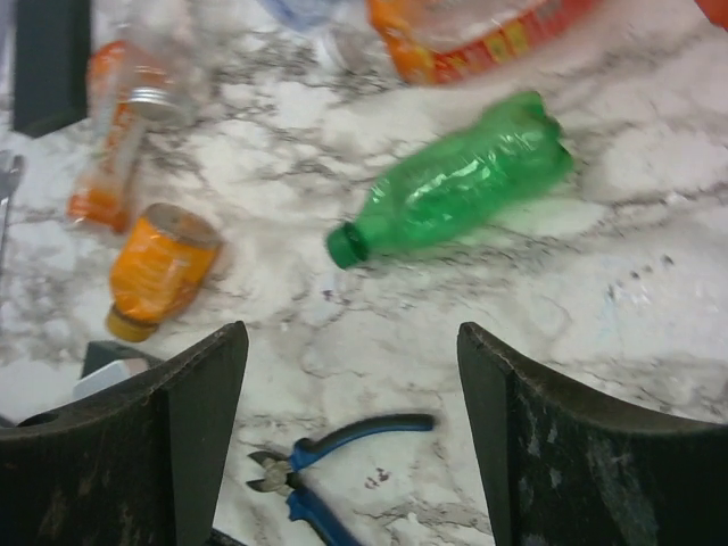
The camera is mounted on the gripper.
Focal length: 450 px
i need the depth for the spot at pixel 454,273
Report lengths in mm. Roughly 308 mm.
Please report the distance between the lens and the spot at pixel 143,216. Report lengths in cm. Roughly 34.3 cm.
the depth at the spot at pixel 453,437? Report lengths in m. Roughly 0.297 m.
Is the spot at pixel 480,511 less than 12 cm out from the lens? No.
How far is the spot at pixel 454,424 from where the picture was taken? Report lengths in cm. Roughly 29.8 cm.
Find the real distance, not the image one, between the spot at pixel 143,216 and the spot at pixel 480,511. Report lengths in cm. Roughly 32.2 cm.
